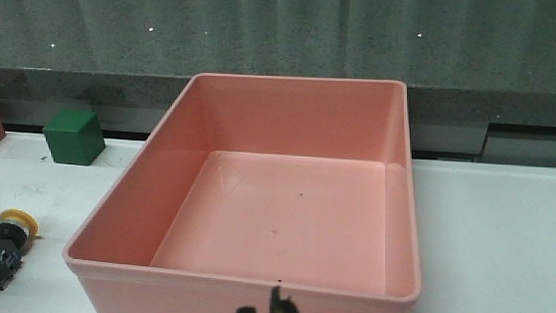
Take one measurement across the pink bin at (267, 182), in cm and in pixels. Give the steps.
Real size ≈ 24.0 cm
Edges: (87, 220), (416, 232)
Size in the image = √((416 − 87)² + (232 − 220)²) = 329 px
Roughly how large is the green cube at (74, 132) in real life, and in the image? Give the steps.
Real size ≈ 6.6 cm
Edges: (74, 111), (74, 163)
Size in the image = 163 − 111 = 52 px
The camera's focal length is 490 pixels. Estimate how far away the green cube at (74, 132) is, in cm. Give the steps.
Depth = focal length × real size / size in the image = 490 × 6.6 / 52 = 62.2 cm
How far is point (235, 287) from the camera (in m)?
0.317
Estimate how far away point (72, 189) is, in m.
0.579
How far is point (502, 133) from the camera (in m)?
0.571
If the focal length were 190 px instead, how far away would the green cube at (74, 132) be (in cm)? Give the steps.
Depth = focal length × real size / size in the image = 190 × 6.6 / 52 = 24.1 cm
